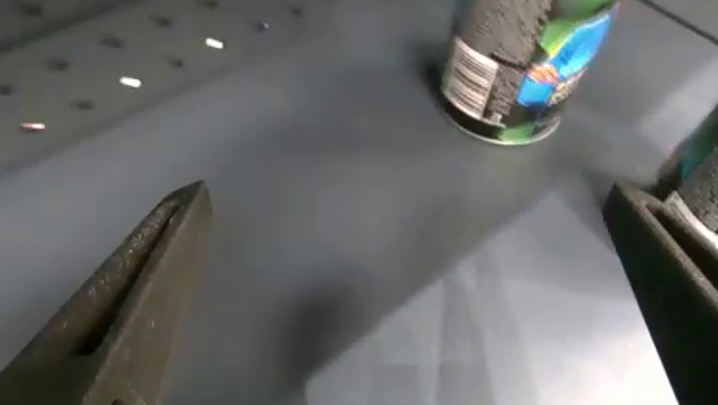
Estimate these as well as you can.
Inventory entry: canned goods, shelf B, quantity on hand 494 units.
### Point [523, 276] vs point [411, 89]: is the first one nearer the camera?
yes

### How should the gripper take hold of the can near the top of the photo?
Close the jaws gently around its sides, so that it is neither dented nor tipped over.

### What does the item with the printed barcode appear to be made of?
Metal, with a printed label

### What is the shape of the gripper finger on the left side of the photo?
It is a long wedge that tapers towards its tip and has a slot along it.

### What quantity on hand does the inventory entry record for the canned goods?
494 units

